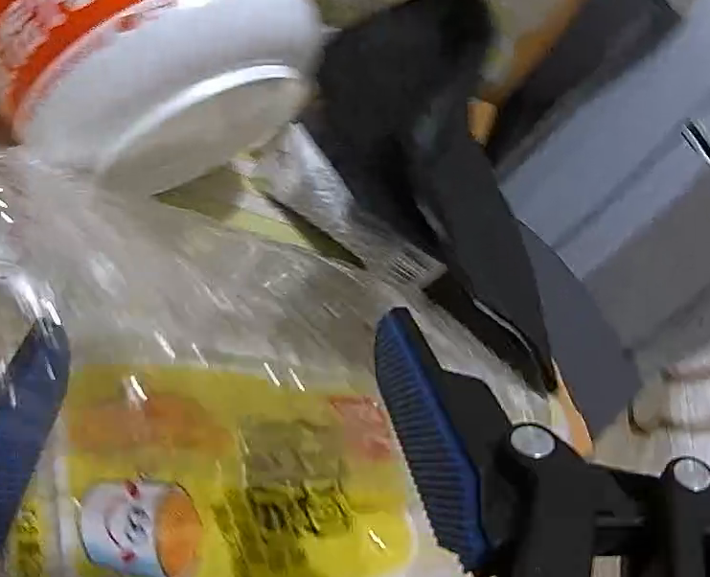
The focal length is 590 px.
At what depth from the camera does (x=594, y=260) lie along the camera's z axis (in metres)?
0.68

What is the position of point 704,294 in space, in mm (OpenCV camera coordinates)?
(728, 46, 1069)

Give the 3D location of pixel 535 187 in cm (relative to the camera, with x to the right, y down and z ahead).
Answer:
(24.3, -12.4, 75.4)

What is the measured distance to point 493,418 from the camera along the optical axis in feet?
0.31

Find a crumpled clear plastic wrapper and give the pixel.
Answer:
(221,495)

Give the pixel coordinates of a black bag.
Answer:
[431,160]

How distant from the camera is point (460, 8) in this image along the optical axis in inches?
11.95

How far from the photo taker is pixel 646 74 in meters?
0.63

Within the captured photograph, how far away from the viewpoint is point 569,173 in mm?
715

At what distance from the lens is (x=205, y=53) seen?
155 millimetres

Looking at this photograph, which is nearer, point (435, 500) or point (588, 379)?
point (435, 500)

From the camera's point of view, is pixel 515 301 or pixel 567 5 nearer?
pixel 515 301

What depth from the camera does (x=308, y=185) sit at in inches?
10.97

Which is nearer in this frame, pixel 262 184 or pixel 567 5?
pixel 262 184

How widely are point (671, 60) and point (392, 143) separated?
0.52 metres

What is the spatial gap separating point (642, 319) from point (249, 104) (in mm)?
957

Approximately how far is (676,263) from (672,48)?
1.026 feet

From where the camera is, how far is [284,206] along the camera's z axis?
300 millimetres

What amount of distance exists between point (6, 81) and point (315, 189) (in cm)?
15.8
